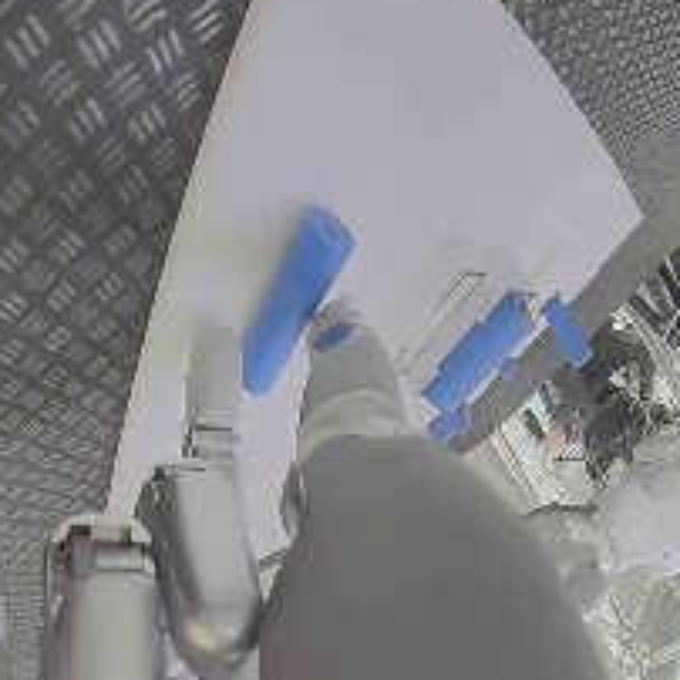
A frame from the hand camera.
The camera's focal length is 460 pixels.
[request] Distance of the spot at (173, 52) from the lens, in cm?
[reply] about 7.8 centimetres
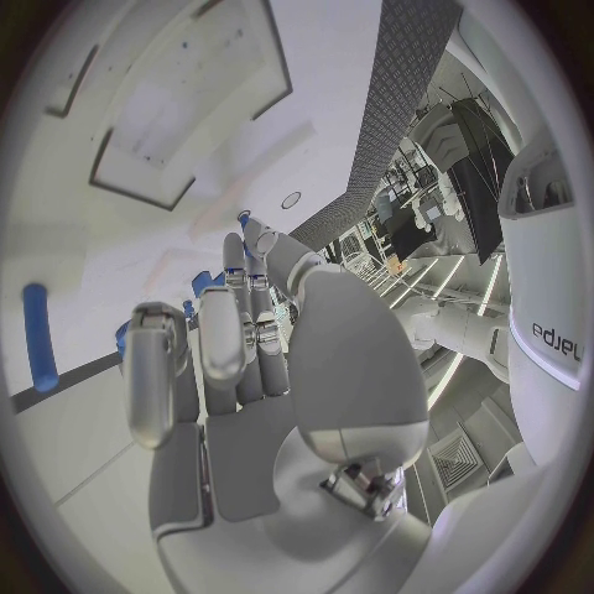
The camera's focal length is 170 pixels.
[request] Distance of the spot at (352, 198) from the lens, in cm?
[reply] about 28.5 centimetres
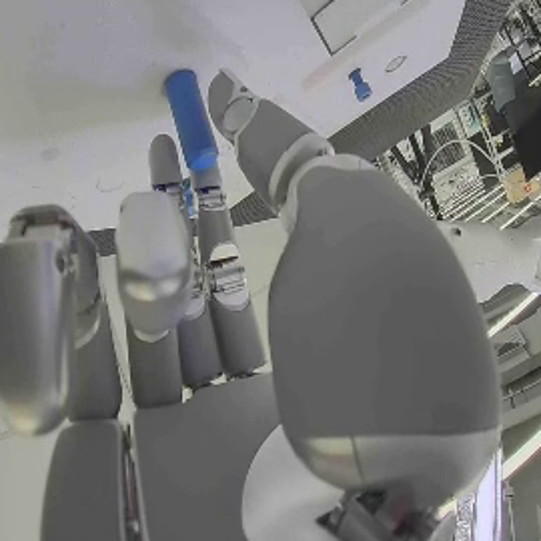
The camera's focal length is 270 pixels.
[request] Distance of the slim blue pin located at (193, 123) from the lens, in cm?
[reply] about 11.0 centimetres
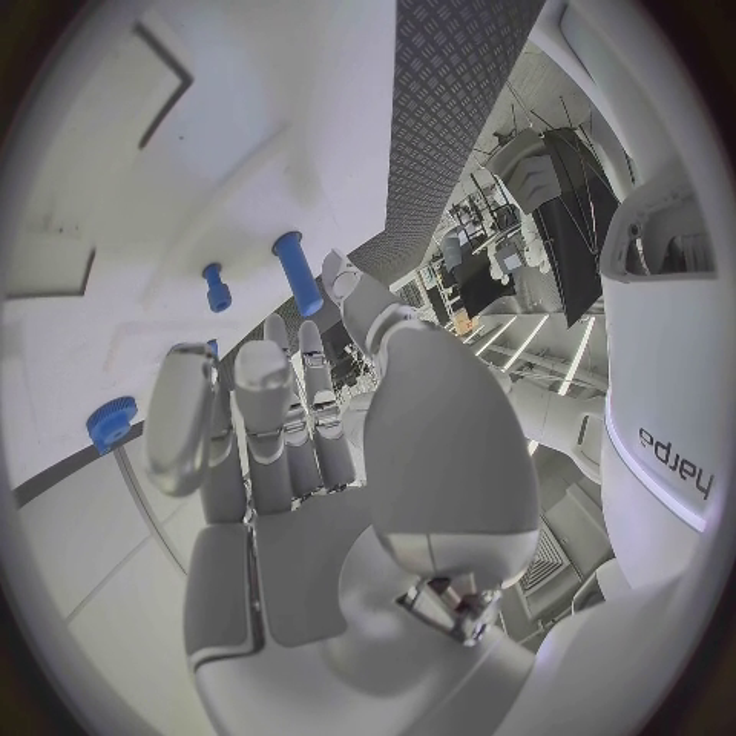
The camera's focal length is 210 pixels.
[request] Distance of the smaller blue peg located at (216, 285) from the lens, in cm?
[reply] about 9.4 centimetres
